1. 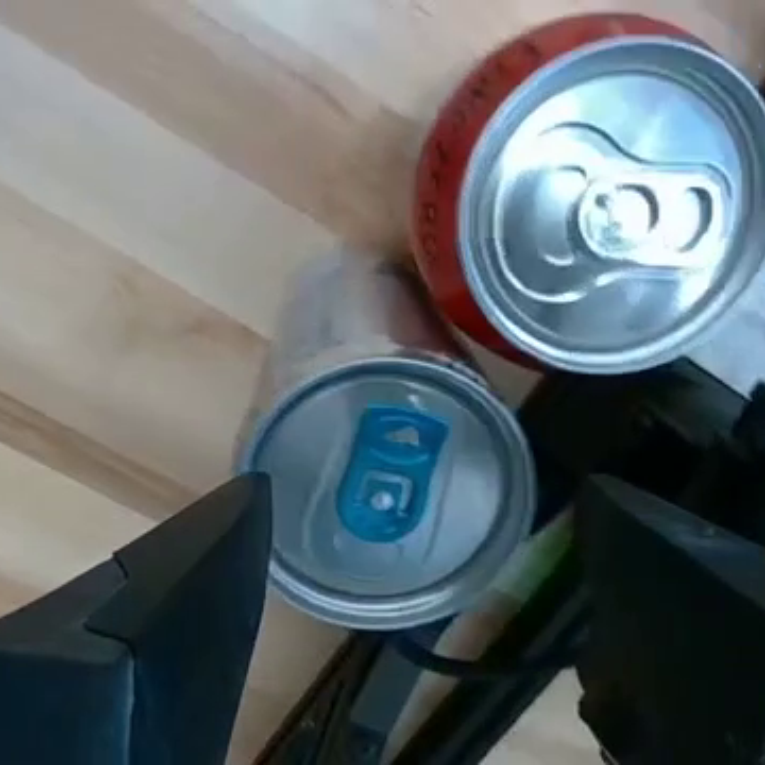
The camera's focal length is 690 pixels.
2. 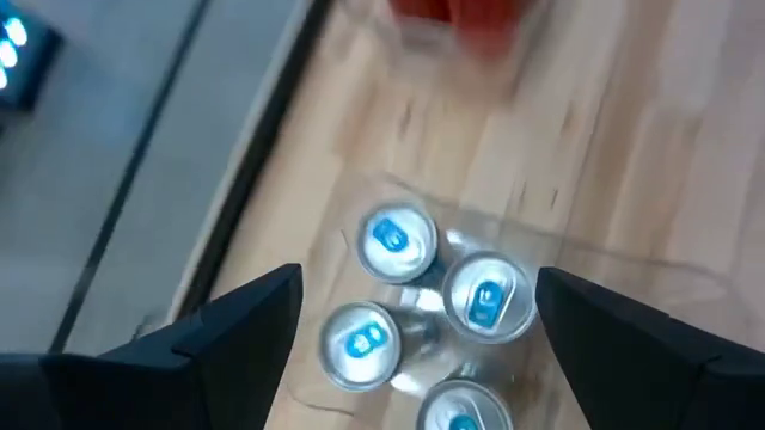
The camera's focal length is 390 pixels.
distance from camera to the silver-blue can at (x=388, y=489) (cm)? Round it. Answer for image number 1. around 12 centimetres
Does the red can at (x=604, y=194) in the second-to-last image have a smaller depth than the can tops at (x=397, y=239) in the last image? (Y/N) Y
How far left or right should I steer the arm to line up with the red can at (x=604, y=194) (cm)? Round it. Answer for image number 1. 3 centimetres to the right
